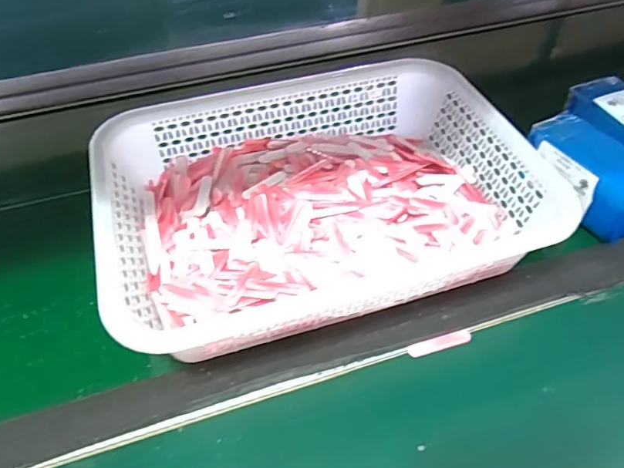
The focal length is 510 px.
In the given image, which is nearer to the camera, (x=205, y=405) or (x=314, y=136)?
(x=205, y=405)

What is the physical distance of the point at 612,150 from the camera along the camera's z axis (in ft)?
1.560

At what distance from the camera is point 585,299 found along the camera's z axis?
1.383 feet

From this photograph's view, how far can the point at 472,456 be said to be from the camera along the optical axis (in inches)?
13.28

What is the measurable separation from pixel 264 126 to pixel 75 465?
1.111 ft

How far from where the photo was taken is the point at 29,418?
350 millimetres

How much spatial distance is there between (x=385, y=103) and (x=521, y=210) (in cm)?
19.1

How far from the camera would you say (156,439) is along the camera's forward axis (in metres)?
0.348

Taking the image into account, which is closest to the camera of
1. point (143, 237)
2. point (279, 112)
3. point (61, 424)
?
point (61, 424)

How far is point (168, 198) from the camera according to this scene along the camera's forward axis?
1.569 ft

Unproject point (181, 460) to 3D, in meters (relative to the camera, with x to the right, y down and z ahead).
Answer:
(-0.088, 0.152, 0.340)

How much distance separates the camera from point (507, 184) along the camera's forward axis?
45.3 centimetres

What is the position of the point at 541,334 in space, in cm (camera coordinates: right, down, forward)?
(18.2, 8.0, 40.2)

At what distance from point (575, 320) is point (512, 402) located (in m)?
0.098

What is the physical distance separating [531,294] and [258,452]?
25.6 cm

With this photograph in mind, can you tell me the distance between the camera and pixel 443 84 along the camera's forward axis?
1.703ft

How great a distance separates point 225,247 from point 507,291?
0.799ft

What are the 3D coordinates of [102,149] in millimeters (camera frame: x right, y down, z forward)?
(-183, -74, 446)

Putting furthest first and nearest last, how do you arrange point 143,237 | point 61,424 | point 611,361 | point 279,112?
point 279,112
point 143,237
point 611,361
point 61,424

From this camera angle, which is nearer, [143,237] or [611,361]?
[611,361]

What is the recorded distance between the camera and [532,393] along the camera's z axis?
0.368m

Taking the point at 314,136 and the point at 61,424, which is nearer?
the point at 61,424

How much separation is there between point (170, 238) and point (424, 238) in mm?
223
